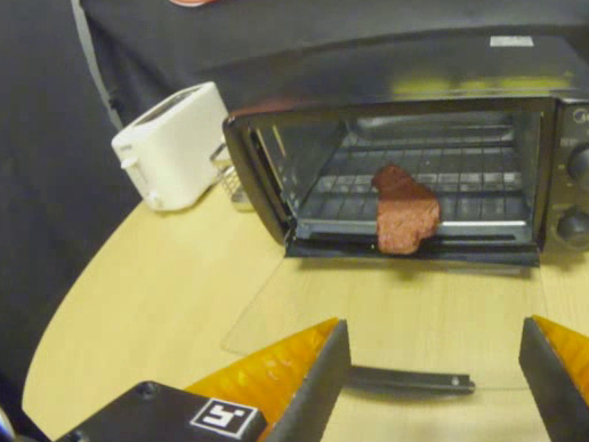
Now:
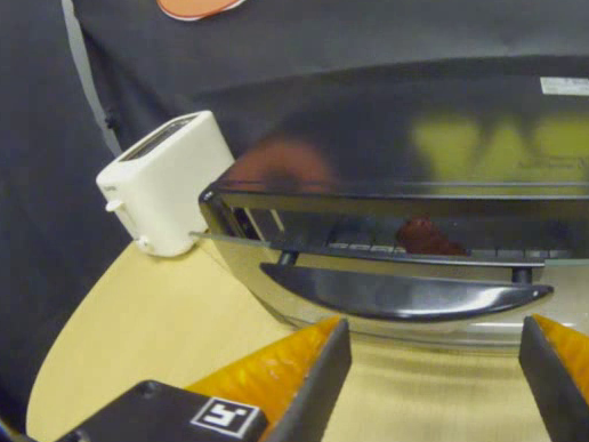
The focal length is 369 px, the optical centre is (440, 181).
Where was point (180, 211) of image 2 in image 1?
[189, 166]
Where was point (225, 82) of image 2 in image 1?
[224, 58]
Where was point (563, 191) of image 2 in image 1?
[489, 93]
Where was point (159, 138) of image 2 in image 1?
[167, 107]
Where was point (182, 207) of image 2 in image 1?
[190, 162]
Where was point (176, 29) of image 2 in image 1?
[179, 13]
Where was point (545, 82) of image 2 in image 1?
[493, 39]
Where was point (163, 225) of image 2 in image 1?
[173, 179]
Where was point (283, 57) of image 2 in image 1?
[277, 35]
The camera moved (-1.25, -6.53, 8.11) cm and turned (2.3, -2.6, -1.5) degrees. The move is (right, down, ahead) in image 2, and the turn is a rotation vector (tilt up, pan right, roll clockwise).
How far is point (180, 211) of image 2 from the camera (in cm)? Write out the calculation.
In image 1: (189, 166)
Lens distortion: too large to triangulate
Depth by eye ≈ 41.6 cm
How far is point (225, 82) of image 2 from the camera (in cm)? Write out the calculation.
In image 1: (224, 58)
Lens distortion: too large to triangulate
Depth by eye ≈ 54.9 cm
